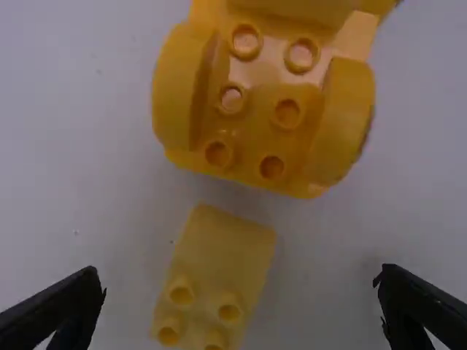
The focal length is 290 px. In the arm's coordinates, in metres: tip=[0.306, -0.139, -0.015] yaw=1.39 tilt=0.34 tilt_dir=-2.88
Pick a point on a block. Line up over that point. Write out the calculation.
Block: pixel (224, 251)
Where the gripper would land: (242, 276)
Gap right in the image ~ -0.007 m
Gap up in the image ~ 0.008 m
Image right, in the arm's axes = (cos(yaw), sin(yaw)) = (cos(1.39), sin(1.39)) = (0.180, 0.984)
Image up, in the arm's axes = (-sin(yaw), cos(yaw)) = (-0.984, 0.180)
Move = gap right * image right + gap up * image up = -0.007 * (0.180, 0.984) + 0.008 * (-0.984, 0.180) = (-0.009, -0.005) m
New position = tip + move = (0.306, -0.139) + (-0.009, -0.005) = (0.297, -0.144) m
Distance to move = sqrt((-0.009)**2 + (-0.005)**2) = 0.010 m
Already lined up (within 0.02 m)? 0.010 < 0.02, so yes
